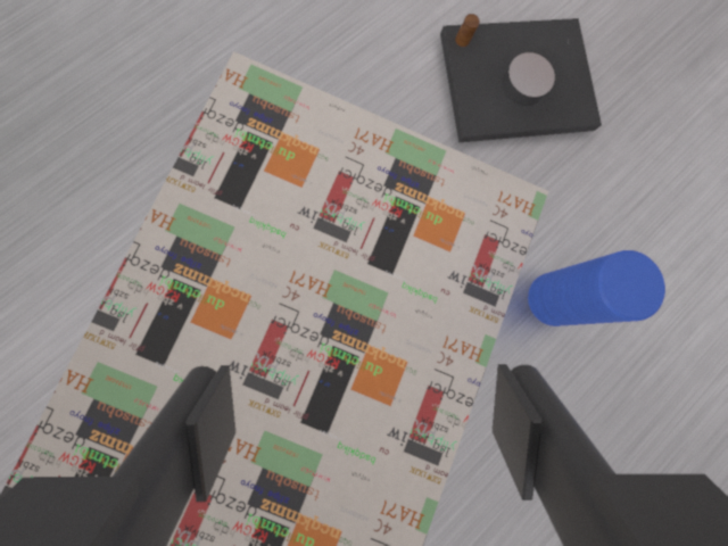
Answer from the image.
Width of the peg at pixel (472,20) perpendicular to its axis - 0.009 m
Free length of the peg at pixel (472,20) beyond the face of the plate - 0.018 m
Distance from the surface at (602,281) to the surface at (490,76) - 0.150 m
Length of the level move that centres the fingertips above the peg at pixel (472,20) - 0.214 m
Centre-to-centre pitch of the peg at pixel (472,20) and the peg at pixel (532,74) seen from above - 0.047 m
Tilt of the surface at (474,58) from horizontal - 0 deg
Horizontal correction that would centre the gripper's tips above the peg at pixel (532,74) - 0.206 m
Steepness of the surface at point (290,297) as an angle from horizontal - 0 deg
